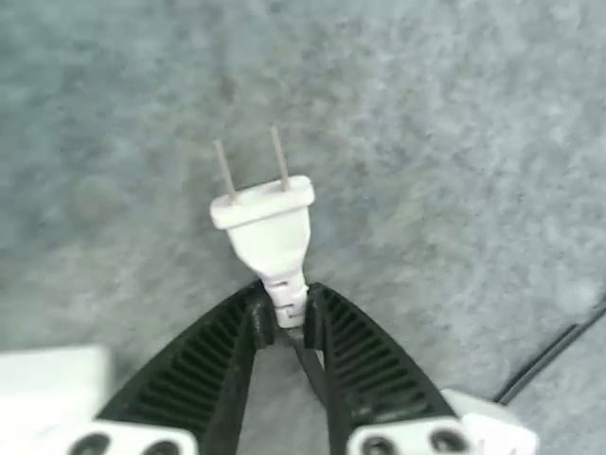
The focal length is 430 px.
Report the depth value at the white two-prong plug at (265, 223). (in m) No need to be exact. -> 0.10 m.
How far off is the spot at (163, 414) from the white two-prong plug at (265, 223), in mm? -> 43 mm.
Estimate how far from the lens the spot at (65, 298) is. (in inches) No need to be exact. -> 4 in.
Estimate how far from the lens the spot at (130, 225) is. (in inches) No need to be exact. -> 4 in.
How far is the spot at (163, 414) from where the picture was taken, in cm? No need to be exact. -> 8 cm.
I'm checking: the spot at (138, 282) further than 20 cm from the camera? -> No.
